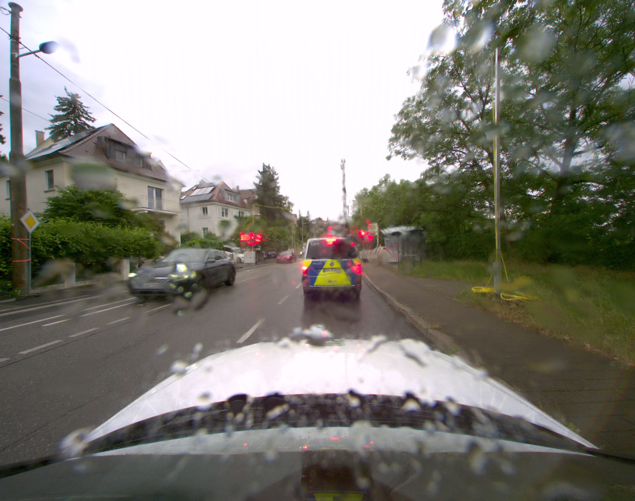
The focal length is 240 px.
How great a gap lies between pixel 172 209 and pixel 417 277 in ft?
77.7

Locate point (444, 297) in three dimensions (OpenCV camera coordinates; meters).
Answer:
(3.35, 1.32, 6.50)

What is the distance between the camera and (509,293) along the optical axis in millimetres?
4639

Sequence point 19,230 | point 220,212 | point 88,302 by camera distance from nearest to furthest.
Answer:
1. point 88,302
2. point 19,230
3. point 220,212

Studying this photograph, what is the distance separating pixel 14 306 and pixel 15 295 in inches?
79.6

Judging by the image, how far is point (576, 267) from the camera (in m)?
9.84

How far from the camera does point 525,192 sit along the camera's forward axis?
527 inches

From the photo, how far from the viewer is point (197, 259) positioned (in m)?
10.0

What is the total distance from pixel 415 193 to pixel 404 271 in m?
4.19

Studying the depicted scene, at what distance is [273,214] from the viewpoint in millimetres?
46630

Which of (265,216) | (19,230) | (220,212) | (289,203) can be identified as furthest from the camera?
(289,203)

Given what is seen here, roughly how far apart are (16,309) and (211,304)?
4896 mm

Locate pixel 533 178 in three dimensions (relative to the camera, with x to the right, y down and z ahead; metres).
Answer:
(11.60, -3.80, 13.03)

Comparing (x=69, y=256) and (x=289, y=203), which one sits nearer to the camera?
(x=69, y=256)

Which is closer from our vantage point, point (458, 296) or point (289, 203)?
point (458, 296)

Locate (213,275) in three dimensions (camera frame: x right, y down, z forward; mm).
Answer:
(-4043, 988, 8861)

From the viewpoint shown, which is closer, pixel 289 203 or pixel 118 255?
pixel 118 255

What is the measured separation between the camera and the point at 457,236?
17099mm

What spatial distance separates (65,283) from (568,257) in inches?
824

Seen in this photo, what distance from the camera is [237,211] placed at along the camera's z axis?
3898 centimetres

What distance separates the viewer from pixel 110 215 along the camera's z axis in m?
14.2

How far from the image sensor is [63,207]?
13.2m

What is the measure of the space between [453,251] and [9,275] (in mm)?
21853
